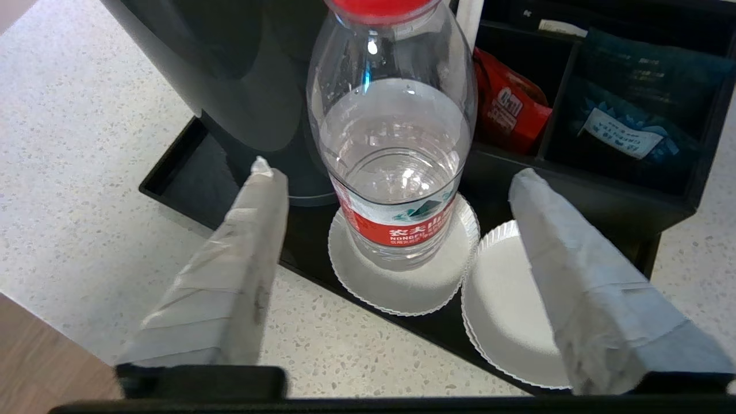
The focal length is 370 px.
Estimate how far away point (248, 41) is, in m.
0.144
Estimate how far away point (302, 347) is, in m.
0.248
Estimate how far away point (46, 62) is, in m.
0.393
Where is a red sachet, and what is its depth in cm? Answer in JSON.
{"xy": [514, 110], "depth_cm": 23.0}
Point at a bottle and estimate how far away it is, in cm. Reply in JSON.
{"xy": [392, 99], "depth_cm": 11.7}
